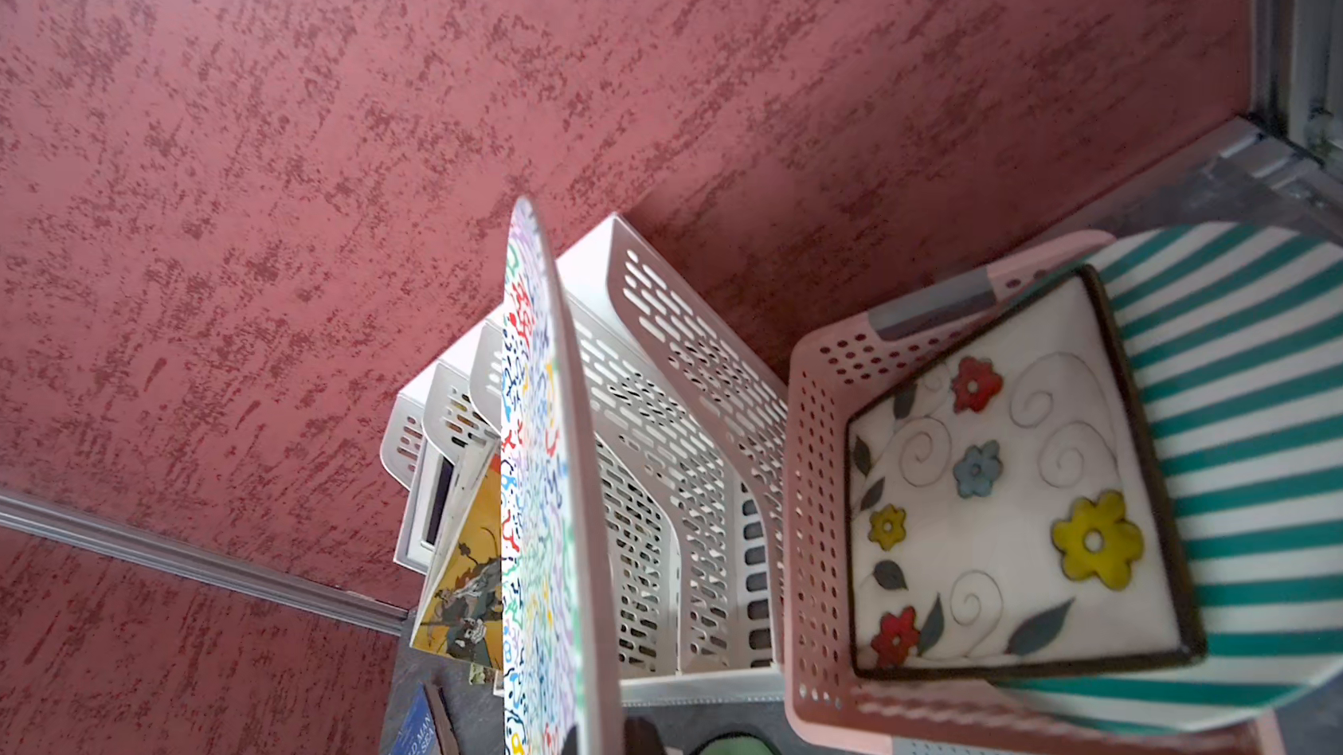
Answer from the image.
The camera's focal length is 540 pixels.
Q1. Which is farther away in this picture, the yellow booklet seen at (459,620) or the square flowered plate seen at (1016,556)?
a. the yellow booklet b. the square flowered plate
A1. a

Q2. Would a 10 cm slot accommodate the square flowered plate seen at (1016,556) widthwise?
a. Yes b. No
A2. b

